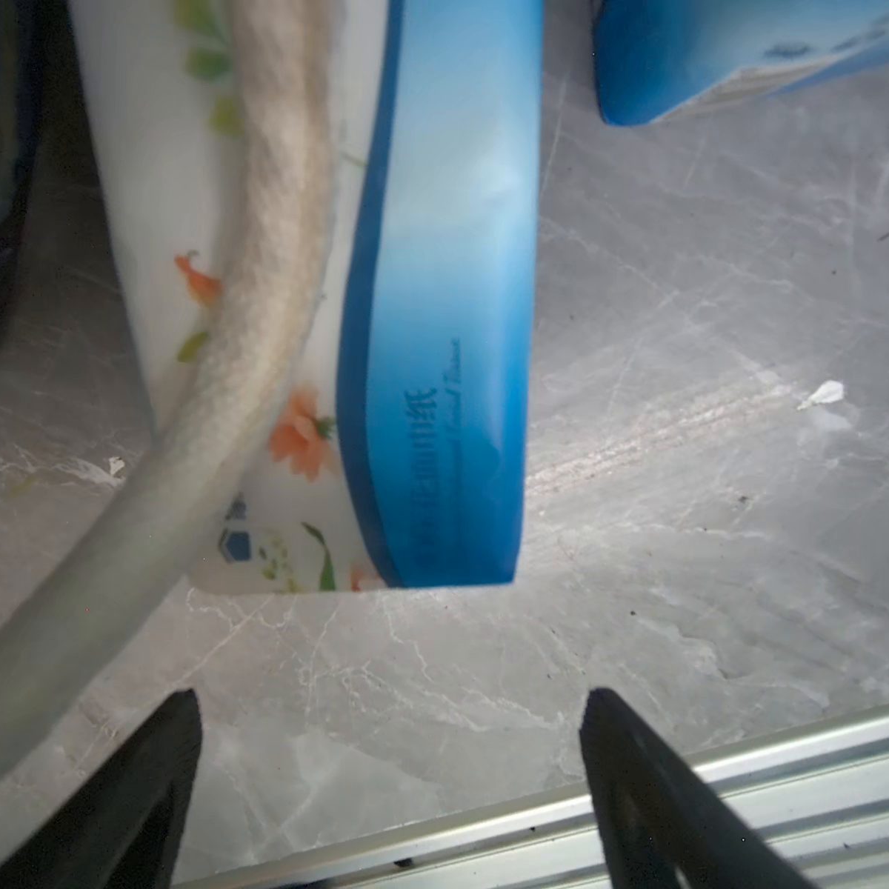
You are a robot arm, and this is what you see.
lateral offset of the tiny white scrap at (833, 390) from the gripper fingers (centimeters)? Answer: right 13.8 cm
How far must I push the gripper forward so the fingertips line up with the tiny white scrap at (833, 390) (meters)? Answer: 0.084 m
